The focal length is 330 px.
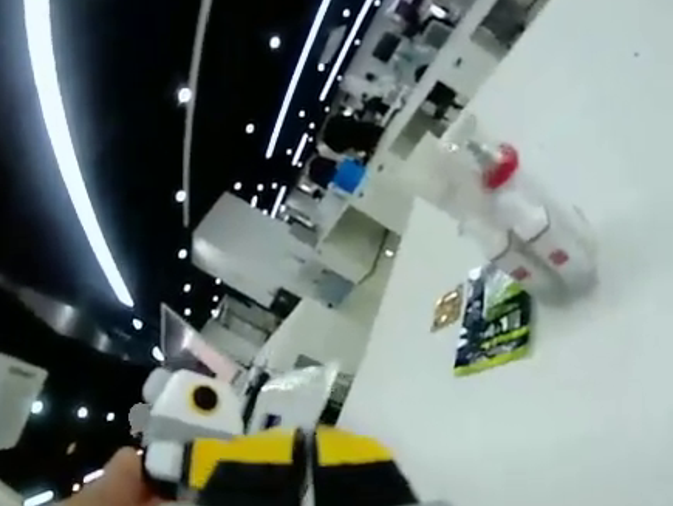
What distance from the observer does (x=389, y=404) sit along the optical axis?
1.429 ft

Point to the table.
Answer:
(616, 426)

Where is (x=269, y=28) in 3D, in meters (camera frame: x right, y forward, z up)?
(-0.806, 3.563, 3.076)

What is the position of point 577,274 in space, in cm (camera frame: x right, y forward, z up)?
(20.3, 21.5, -1.2)

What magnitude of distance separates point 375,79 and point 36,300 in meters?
5.919

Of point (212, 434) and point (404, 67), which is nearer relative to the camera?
point (212, 434)

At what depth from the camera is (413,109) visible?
2.381m

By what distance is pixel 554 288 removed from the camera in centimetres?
24.5

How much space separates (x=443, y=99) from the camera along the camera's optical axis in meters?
2.922

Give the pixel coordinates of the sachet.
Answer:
(494, 322)

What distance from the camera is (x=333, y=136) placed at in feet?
12.377

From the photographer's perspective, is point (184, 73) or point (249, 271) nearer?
point (184, 73)

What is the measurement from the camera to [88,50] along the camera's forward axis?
1.497 metres

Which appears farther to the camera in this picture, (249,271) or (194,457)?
(249,271)

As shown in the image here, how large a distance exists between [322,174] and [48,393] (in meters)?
4.306

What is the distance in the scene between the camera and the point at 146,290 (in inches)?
170.22

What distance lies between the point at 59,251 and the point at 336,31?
583.6 centimetres

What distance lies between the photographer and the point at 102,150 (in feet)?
7.566

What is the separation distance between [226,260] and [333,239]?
1889 mm
